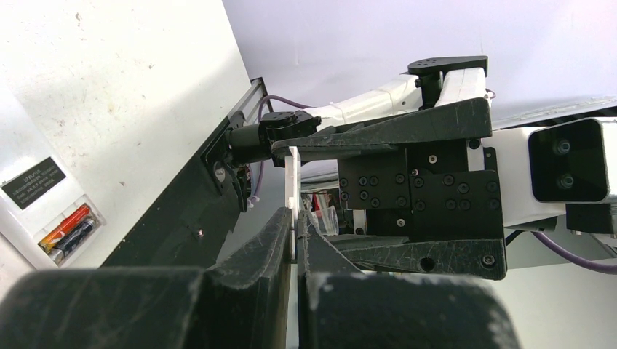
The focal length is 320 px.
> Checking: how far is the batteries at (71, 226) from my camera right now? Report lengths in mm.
It's about 220 mm away.
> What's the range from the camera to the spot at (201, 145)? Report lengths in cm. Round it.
I'd estimate 45 cm.
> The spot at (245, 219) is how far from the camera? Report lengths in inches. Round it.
Depth: 22 in.
